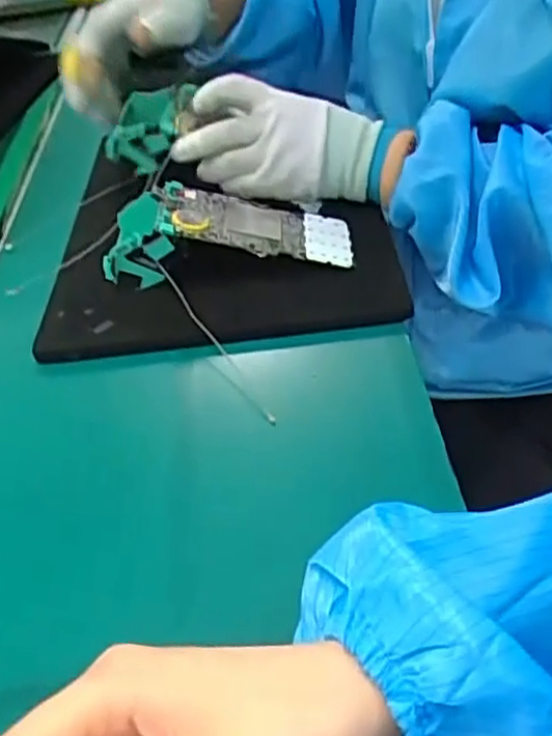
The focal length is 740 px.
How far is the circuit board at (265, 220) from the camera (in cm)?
51.7
